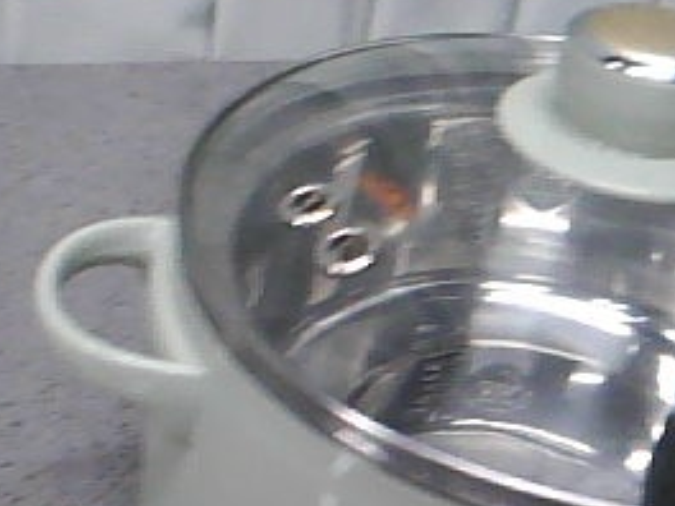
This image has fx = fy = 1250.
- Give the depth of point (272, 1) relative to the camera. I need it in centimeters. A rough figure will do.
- 72 cm
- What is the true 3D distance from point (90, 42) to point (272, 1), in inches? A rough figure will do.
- 4 in
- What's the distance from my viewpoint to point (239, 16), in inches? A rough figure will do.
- 28 in
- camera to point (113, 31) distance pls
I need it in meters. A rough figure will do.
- 0.71 m
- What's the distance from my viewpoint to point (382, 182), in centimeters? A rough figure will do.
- 43 cm
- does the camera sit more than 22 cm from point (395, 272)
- yes
